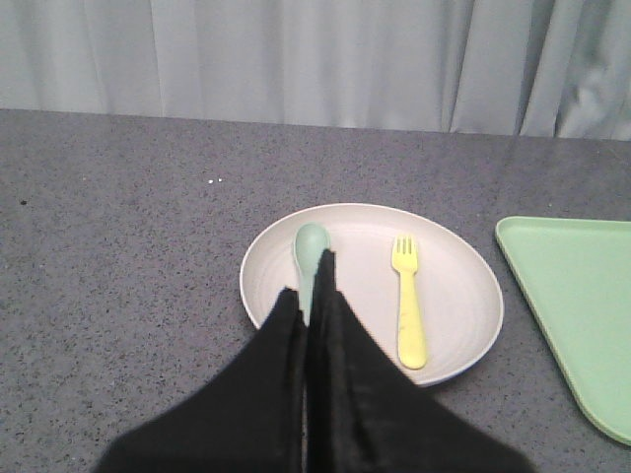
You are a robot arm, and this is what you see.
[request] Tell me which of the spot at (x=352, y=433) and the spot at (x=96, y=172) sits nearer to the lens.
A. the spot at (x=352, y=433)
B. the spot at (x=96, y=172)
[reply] A.
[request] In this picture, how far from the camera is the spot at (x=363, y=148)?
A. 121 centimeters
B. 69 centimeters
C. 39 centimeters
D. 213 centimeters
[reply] B.
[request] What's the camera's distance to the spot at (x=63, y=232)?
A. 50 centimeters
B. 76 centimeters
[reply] A.
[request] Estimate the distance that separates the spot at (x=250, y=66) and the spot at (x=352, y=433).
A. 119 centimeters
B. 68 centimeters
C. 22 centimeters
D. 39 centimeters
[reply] B.
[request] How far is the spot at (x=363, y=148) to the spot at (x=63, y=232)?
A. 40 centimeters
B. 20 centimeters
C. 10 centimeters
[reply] A.
